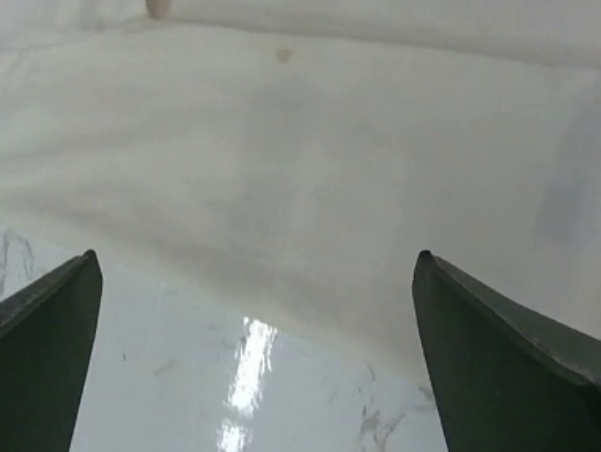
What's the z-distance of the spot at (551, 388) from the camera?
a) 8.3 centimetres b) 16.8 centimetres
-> a
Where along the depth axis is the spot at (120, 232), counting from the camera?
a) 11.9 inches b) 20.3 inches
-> a
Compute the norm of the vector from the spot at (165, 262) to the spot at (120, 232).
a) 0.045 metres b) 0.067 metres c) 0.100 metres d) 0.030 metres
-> d
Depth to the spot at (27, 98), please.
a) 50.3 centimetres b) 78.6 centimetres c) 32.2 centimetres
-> c
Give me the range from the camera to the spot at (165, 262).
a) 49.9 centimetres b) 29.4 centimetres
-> b
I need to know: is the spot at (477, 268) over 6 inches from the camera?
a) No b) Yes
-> b
